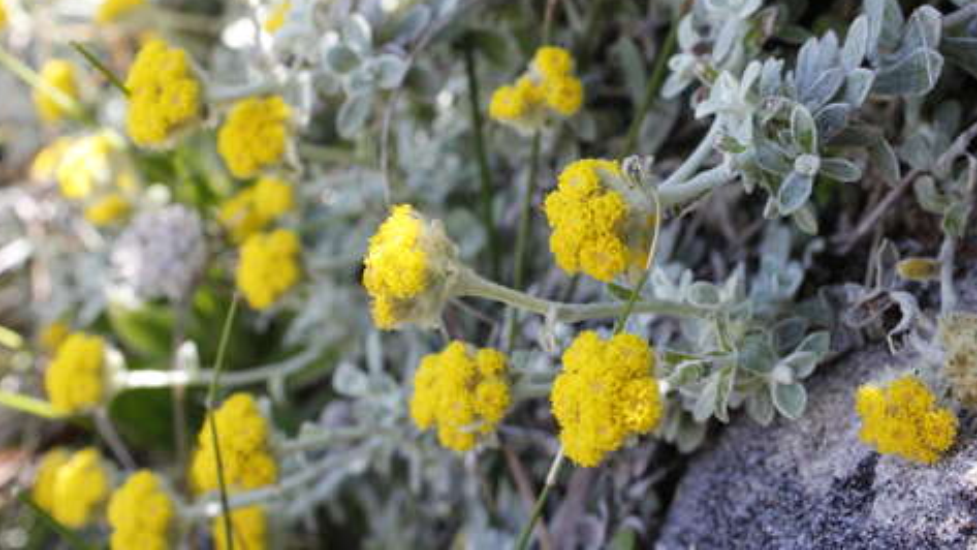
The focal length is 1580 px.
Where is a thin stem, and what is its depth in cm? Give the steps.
Pixel: (562, 307)
Edges: (457, 290), (705, 315)
Apparent size = sqrt((705 - 457)^2 + (315 - 290)^2) = 249 px
True size ≈ 4.4 cm
Distance from the camera = focal length * true size / apparent size = 1580 * 4.4 / 249 = 27.9 cm
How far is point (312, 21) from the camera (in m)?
0.349
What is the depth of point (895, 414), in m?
0.268
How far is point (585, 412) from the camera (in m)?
0.271
